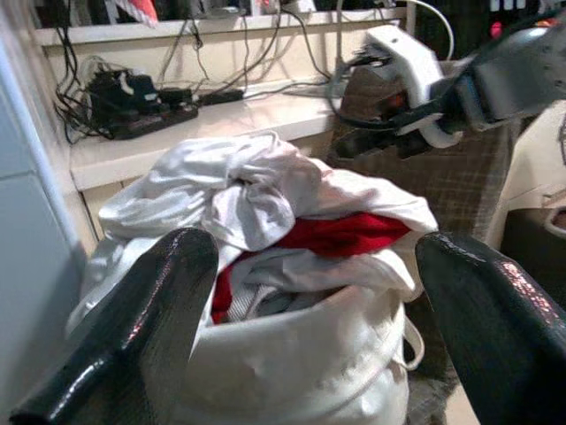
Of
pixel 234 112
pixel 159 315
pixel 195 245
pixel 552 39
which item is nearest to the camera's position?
pixel 159 315

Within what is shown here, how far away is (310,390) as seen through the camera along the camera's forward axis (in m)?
0.32

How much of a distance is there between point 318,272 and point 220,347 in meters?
0.12

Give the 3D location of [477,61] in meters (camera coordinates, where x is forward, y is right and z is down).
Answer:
(0.244, 0.133, -0.107)

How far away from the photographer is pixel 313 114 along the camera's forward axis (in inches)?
29.98

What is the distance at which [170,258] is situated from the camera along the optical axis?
0.249ft

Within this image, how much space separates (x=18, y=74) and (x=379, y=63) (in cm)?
30.8

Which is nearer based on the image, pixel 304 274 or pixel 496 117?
pixel 496 117

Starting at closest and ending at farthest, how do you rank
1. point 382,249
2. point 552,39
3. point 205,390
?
point 552,39 → point 205,390 → point 382,249

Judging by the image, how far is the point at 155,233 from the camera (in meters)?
0.33

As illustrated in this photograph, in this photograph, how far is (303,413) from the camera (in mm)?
321

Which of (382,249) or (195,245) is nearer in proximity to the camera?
(195,245)

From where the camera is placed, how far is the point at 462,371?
0.08 meters

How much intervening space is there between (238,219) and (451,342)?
10.48 inches

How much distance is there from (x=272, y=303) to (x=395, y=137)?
192 mm

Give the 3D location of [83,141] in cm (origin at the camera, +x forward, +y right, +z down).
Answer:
(69.4, -39.4, -14.6)

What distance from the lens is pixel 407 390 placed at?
42.8 cm

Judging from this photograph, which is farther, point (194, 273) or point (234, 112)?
point (234, 112)

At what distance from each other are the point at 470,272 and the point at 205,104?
929 millimetres

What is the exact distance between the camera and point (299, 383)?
0.32 m

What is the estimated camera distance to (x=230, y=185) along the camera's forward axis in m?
0.35

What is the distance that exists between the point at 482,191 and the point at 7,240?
0.57 m

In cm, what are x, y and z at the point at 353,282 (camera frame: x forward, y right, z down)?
(34.2, 6.5, 6.3)
